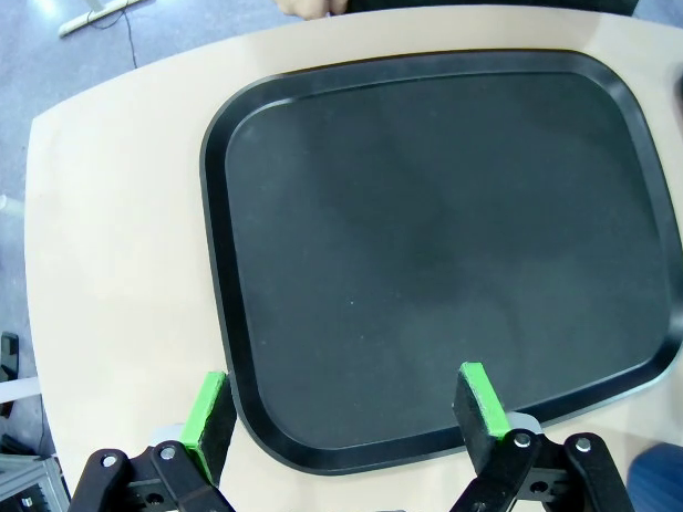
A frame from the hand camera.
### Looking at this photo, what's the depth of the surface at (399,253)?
I'd estimate 252 mm.

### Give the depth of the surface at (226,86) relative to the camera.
That's 277 mm.

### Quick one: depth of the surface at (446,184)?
Its depth is about 257 mm.

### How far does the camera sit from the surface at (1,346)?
1100 mm from the camera.

